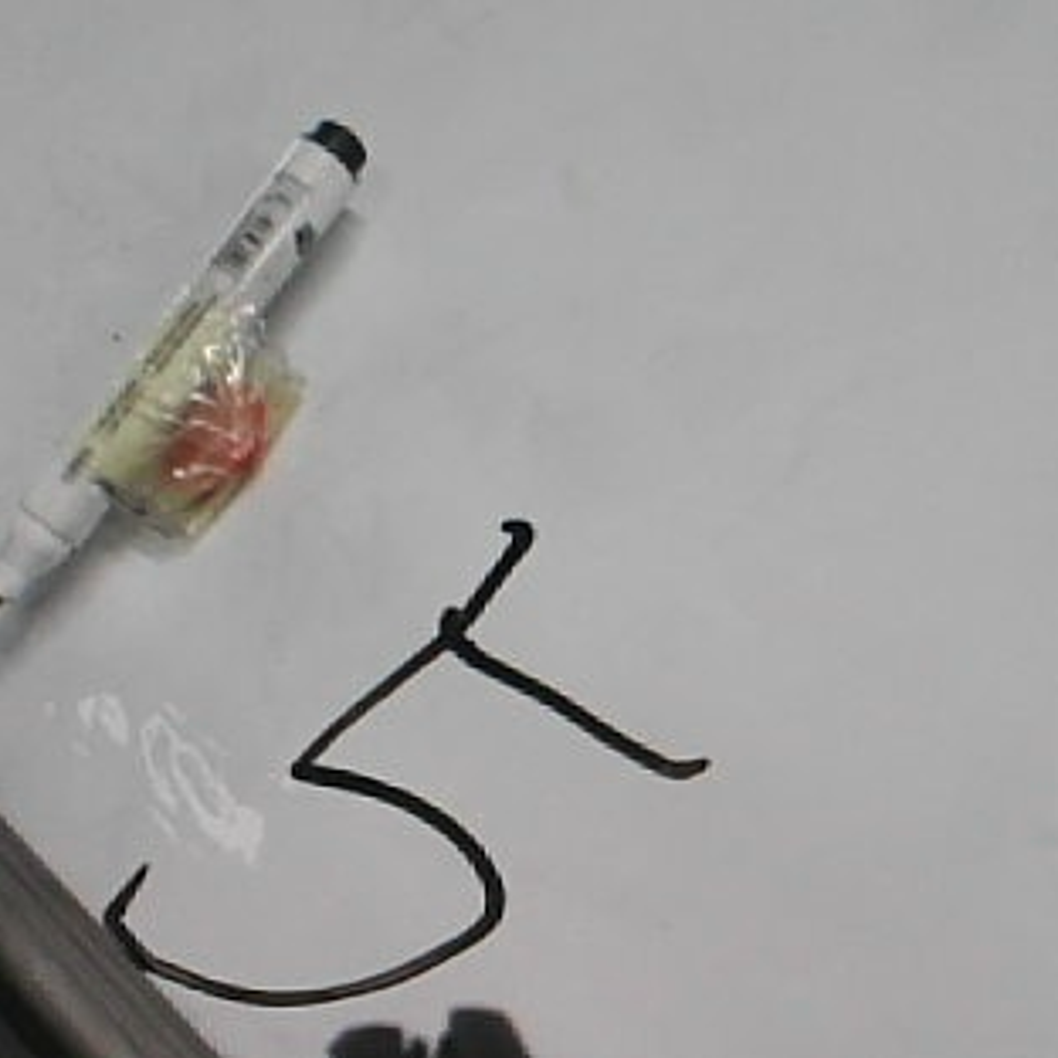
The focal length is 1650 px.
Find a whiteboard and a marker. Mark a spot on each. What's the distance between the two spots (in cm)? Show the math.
Whiteboard: at (941, 320), depth ≈ 31.6 cm
Marker: at (194, 422), depth ≈ 34.8 cm
Offset in the image plane ≈ 14.7 cm
Depth offset = 34.8 − 31.6 = 3.2 cm
Distance = √(offset in the image plane² + depth offset²) = √(14.7² + 3.2²) = 15.0 cm
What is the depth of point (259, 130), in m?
0.390
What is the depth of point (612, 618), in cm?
32.0
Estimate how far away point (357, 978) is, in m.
0.314
